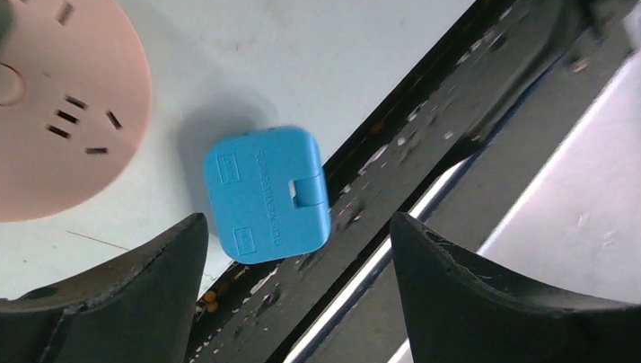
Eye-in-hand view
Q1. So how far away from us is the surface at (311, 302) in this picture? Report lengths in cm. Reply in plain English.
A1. It's about 23.7 cm away.

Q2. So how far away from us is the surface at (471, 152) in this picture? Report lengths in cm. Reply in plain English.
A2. It's about 27.1 cm away.

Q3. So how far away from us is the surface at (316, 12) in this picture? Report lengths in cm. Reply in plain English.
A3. It's about 20.5 cm away.

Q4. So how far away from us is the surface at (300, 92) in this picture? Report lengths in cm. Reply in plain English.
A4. It's about 21.0 cm away.

